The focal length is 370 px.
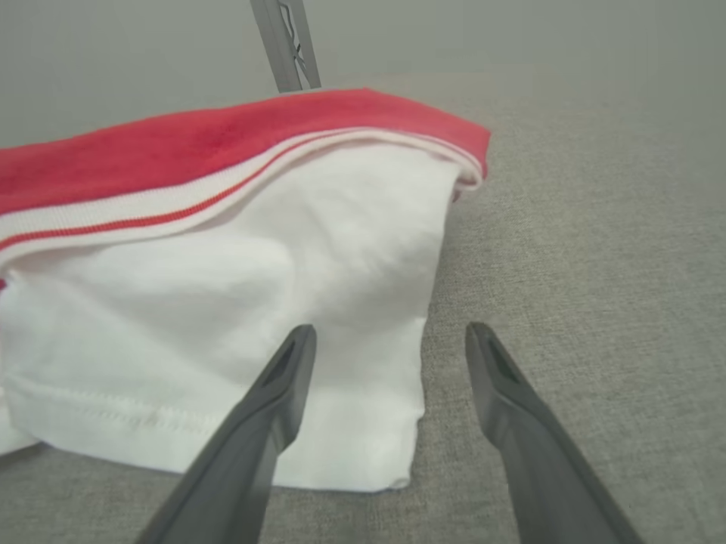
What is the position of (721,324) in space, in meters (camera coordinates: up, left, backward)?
(-0.019, -0.129, -0.123)

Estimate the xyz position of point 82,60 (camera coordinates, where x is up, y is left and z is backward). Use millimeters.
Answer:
(306, 406, -575)

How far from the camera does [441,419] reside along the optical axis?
11.4 cm

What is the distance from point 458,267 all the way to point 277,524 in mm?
110

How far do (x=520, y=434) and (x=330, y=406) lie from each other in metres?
0.063

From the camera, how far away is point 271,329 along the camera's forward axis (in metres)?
0.111

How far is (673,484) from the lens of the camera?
95 millimetres

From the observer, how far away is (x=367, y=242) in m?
0.094

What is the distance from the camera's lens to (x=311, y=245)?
0.104 m

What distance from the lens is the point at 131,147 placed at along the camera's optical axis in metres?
0.126

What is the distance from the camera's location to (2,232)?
10.6 centimetres

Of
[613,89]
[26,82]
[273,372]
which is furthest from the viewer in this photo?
[26,82]

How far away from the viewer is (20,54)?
0.564 metres

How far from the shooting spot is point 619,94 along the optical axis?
241 millimetres

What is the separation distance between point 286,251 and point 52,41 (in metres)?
0.686

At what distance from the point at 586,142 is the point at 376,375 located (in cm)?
18.4

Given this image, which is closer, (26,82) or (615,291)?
(615,291)

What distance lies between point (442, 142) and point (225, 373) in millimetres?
95

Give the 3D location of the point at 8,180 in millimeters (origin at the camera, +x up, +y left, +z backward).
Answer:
(29, 113, -125)

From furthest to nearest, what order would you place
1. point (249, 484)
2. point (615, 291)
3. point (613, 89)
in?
point (613, 89)
point (615, 291)
point (249, 484)

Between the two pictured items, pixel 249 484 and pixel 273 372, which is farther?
pixel 273 372

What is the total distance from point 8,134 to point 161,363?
0.780 metres

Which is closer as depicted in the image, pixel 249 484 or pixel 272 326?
pixel 249 484
